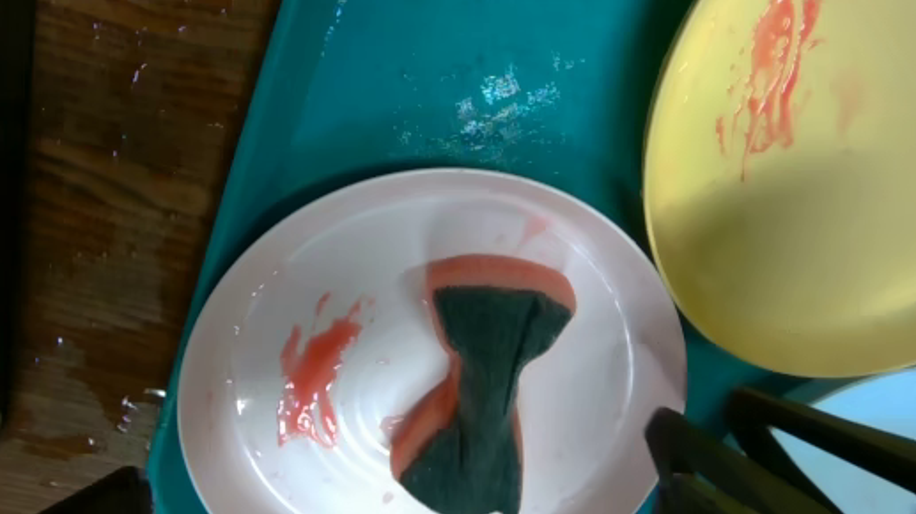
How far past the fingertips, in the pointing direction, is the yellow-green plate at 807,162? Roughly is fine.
That'd be 137 mm.
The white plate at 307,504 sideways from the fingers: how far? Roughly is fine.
About 41 mm left.
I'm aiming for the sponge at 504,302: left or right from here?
Right, as far as I can tell.
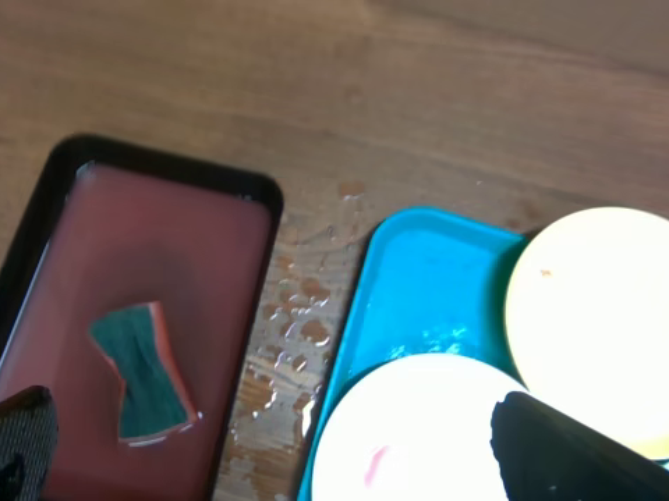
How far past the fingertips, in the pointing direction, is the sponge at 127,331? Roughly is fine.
That'd be 191 mm.
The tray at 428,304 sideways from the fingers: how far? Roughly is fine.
About 124 mm right.
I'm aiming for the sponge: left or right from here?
Left, as far as I can tell.
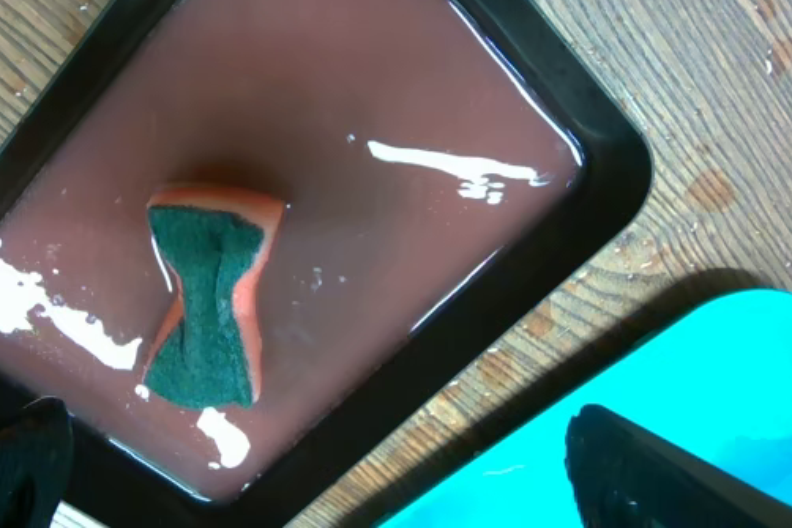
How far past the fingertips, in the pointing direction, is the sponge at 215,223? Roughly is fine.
That'd be 106 mm.
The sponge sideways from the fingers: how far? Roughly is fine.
About 39 mm left.
